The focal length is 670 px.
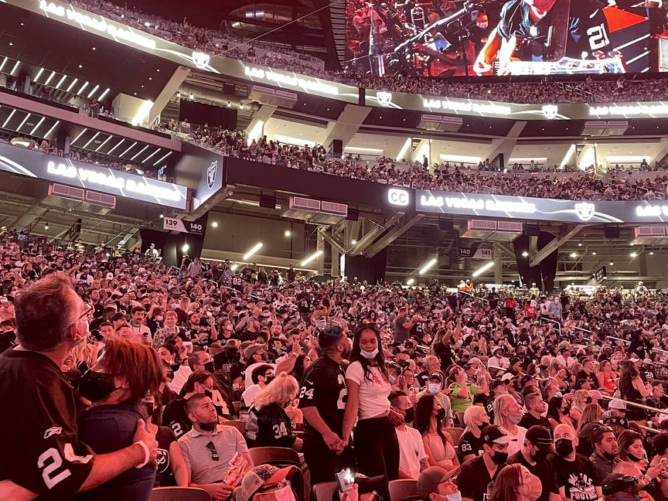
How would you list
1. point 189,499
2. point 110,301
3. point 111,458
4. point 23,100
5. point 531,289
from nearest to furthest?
1. point 111,458
2. point 189,499
3. point 110,301
4. point 23,100
5. point 531,289

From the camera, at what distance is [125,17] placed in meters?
29.1

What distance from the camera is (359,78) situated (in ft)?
115

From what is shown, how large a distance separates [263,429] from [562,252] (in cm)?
3387

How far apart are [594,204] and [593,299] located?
5137mm

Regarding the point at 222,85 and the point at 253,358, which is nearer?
the point at 253,358

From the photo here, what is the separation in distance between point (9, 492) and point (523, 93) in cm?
3688

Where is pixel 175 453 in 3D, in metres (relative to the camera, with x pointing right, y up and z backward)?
(-1.03, -1.33, -4.45)

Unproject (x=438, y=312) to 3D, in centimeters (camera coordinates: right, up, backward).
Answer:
(332, -197, -2120)

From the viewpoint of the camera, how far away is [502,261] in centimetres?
3578

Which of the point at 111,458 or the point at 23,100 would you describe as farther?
the point at 23,100

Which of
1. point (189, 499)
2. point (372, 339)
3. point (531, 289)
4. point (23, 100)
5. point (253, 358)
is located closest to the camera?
point (189, 499)

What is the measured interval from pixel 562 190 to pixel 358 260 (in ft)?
33.9

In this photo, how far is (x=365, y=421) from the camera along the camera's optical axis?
5075 millimetres

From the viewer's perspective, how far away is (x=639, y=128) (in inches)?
1436

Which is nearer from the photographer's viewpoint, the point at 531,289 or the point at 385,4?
the point at 531,289

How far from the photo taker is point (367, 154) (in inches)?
1492

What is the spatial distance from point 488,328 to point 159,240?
642 inches

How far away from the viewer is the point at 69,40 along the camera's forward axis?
27.7 meters

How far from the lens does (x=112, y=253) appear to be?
25513mm

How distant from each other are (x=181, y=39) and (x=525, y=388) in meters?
25.7

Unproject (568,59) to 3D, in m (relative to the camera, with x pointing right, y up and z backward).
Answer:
(12.88, 10.49, -36.63)

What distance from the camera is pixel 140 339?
8070 millimetres
